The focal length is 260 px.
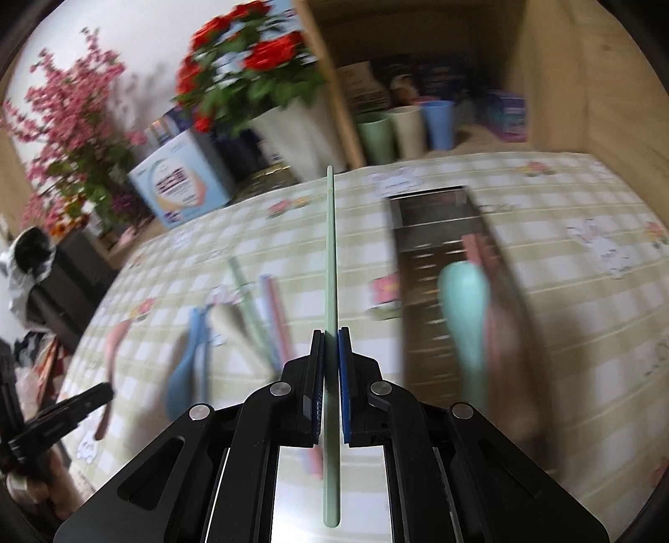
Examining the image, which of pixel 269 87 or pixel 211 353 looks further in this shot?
pixel 269 87

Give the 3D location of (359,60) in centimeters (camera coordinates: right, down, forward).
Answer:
(7.0, -51.7, 45.3)

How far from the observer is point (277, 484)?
0.142m

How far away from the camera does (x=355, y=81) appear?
1.565ft

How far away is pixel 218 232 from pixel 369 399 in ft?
1.504

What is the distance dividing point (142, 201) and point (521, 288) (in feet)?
3.969

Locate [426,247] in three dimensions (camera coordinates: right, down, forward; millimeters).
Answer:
(102, -32, 259)

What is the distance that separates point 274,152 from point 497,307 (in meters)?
0.720

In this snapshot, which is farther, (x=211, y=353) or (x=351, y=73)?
(x=351, y=73)

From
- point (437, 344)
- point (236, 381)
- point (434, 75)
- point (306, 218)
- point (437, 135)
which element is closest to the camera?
point (437, 344)

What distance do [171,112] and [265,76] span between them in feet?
1.448

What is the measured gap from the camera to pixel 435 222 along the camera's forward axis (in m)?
0.281

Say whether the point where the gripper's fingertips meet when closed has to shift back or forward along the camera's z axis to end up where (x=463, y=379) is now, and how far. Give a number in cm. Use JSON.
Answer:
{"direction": "forward", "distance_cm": 2.8}

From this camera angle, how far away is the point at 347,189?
1.317ft

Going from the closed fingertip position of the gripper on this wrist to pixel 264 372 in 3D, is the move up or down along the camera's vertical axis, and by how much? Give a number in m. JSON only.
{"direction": "down", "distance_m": 0.049}

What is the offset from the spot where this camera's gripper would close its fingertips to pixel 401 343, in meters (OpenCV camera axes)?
(0.056, 0.016, 0.067)

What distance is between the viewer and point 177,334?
0.292 m

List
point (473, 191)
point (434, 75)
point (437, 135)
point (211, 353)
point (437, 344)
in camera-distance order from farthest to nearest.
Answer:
1. point (434, 75)
2. point (437, 135)
3. point (473, 191)
4. point (211, 353)
5. point (437, 344)

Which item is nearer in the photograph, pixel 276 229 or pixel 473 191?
pixel 473 191

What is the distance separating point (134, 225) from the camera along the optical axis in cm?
87.5

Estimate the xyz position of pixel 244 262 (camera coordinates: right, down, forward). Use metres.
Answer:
(-0.120, -0.021, 0.351)

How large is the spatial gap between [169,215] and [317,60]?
0.610m

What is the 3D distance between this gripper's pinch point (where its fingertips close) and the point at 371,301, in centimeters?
11.3

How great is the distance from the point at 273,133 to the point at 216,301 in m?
0.320

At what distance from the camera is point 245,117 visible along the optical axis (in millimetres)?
367

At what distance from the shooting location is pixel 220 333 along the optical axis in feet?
0.876

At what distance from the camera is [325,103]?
0.376 metres
